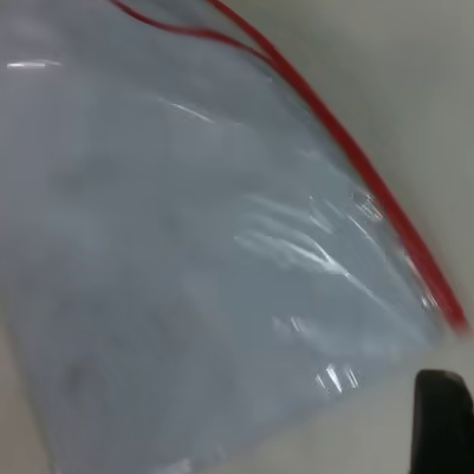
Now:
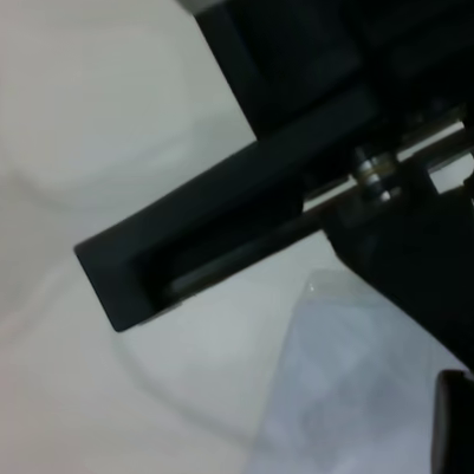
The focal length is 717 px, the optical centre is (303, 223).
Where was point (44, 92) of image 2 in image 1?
out of view
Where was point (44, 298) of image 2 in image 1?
out of view
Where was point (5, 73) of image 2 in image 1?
out of view
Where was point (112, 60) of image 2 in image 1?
out of view
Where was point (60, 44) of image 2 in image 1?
out of view
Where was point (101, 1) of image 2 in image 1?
out of view
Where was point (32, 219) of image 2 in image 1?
out of view
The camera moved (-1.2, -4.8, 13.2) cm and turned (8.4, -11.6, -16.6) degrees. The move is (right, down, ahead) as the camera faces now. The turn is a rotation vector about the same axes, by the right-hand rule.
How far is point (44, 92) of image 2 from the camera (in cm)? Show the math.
Match in image 1: out of view, so can't triangulate
Estimated depth ≈ 44.5 cm
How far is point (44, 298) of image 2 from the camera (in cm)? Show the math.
Match in image 1: out of view, so can't triangulate
Estimated depth ≈ 37.1 cm
